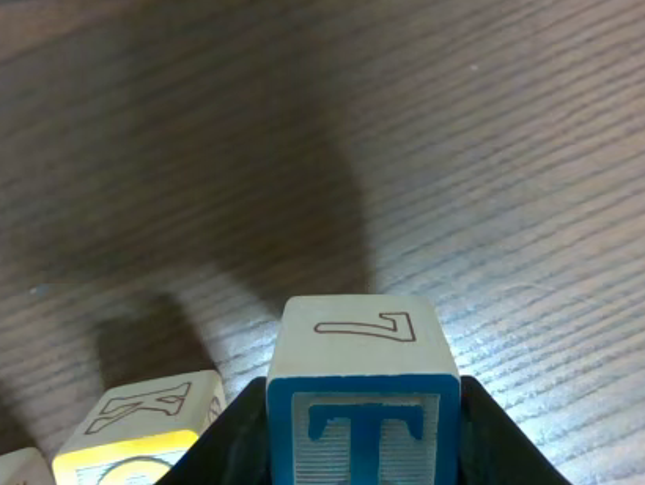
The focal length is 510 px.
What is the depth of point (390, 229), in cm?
13.3
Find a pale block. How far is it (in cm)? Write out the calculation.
Location: (362, 378)
Edge pixels: (268, 403), (458, 401)
Apparent span = √((458 - 268)² + (403 - 401)²) = 190 px
Physical span ≈ 2.9 cm
Distance = focal length × physical span / apparent span = 510 × 2.9 / 190 = 7.8 cm
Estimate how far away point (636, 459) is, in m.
0.150
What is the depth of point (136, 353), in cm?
13.0
